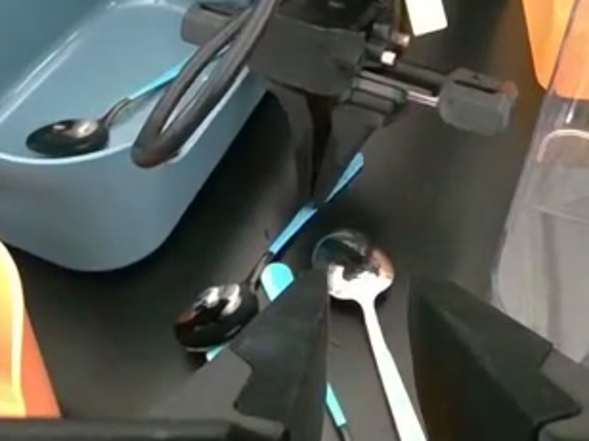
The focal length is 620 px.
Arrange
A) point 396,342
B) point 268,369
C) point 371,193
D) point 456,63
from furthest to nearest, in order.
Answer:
1. point 456,63
2. point 371,193
3. point 396,342
4. point 268,369

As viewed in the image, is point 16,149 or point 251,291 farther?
point 16,149

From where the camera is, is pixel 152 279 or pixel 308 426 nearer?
pixel 308 426

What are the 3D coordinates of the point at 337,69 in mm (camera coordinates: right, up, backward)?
(19, 67, -272)

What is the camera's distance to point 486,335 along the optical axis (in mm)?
79

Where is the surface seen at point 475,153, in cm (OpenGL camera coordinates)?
(12.1, 4.5, -41.2)

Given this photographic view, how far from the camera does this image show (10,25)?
42.1cm

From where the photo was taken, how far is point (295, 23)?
265mm

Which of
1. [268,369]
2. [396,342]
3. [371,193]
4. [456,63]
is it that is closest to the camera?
[268,369]

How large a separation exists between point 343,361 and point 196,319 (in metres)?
0.079

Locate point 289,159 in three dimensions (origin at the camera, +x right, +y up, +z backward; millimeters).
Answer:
(-3, 41, -411)

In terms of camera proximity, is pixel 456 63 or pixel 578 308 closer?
pixel 578 308

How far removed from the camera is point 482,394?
7.1 cm

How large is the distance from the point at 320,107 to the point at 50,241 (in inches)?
6.27

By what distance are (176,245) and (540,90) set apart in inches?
11.29

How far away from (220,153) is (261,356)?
0.312 meters

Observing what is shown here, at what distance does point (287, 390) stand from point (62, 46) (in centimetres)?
46.8

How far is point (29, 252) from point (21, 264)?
1.4 cm

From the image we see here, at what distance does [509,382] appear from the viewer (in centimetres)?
6.6

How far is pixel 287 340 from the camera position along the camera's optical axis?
0.076m

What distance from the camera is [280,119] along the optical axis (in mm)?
434

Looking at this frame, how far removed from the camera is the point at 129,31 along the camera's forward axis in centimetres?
48.8

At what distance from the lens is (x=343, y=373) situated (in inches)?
12.64
